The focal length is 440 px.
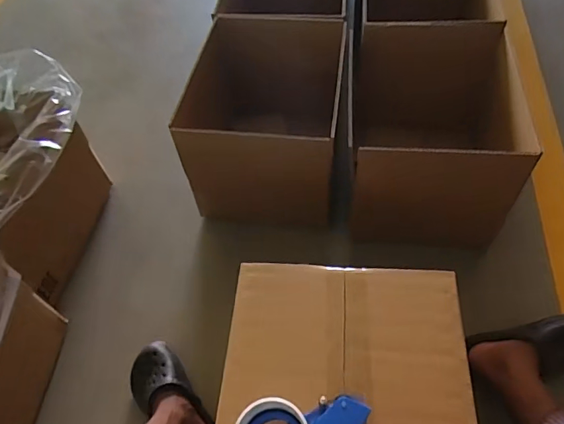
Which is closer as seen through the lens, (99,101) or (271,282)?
(271,282)

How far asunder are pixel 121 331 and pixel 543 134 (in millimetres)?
1158

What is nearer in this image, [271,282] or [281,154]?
[271,282]

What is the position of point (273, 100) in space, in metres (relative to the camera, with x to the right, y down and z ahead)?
(-0.023, -0.290, 1.151)

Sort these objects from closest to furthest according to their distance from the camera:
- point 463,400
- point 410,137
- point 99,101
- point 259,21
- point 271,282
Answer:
point 463,400
point 271,282
point 259,21
point 410,137
point 99,101

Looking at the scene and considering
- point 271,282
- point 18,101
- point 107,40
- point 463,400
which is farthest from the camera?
point 107,40

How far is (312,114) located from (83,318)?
75.7 centimetres

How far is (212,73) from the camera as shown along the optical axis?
103.8 centimetres

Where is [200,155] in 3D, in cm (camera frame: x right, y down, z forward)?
(-17.1, -11.9, 92.7)

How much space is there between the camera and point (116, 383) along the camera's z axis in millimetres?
892

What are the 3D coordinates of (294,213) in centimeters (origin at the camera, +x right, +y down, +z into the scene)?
(2.8, 0.4, 102.7)

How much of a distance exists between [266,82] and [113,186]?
18.90 inches

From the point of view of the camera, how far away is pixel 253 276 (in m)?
0.674

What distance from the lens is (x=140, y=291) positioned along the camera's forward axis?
3.312ft

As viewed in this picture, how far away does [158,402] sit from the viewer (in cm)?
78.0

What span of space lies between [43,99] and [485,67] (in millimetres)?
979

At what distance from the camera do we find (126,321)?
38.08 inches

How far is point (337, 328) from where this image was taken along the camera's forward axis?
0.623m

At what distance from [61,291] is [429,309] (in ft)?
2.586

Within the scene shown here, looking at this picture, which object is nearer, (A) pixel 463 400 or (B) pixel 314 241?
(A) pixel 463 400

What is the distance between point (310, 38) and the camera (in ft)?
3.630

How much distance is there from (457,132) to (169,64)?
888mm

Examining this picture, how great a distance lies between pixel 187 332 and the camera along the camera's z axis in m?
0.980
